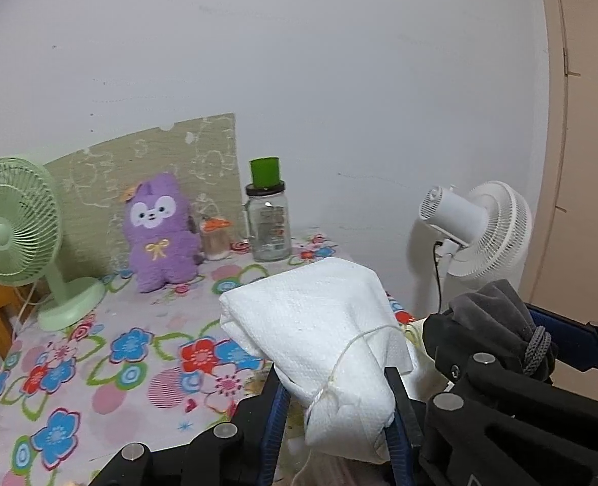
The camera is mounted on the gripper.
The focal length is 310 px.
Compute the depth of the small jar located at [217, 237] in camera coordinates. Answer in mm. 602 mm
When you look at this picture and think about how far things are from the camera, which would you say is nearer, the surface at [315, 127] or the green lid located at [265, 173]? The green lid located at [265, 173]
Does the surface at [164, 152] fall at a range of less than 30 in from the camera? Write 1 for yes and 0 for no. 1
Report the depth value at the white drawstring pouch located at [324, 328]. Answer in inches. 3.9 in
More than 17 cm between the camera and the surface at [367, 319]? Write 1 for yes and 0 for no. 0
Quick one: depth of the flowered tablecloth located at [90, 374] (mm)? 336 mm
